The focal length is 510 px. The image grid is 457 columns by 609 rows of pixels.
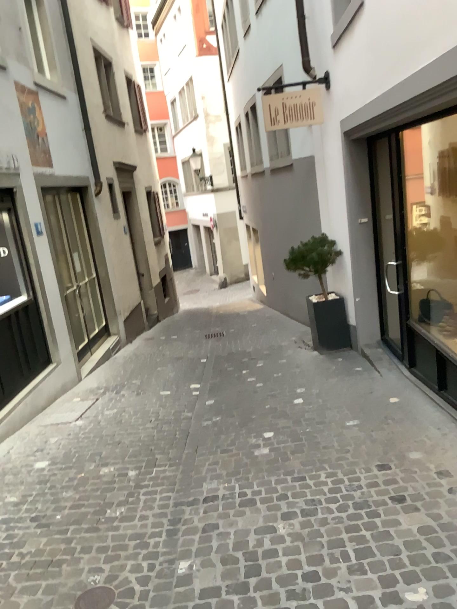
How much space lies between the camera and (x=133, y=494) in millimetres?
3320

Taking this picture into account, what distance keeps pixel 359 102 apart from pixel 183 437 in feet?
10.9

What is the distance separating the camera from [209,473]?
3.48 m

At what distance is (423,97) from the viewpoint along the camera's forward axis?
329 cm

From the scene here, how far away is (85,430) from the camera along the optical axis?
185 inches

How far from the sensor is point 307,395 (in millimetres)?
4859

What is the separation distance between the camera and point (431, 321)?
4617mm

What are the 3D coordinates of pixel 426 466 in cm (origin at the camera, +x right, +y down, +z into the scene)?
(120, 99, 310)

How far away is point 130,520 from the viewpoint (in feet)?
9.83

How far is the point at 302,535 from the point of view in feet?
8.54

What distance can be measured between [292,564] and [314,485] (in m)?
0.73

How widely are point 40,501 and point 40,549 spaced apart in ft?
2.01

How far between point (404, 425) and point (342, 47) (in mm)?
3517

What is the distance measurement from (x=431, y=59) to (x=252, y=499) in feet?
8.91

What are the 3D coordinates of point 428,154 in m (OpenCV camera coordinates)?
(1.79, -1.33, 4.58)

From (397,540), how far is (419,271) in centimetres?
296

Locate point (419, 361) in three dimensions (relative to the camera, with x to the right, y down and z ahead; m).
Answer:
(1.74, 0.54, 4.68)

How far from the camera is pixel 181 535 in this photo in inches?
109
